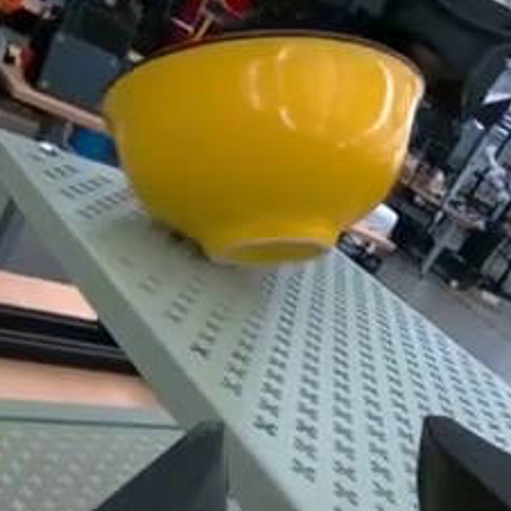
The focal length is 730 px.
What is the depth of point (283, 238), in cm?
25.3
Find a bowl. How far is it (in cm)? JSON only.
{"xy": [258, 118], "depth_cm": 23.2}
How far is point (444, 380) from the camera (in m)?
0.283
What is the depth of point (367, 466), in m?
0.184
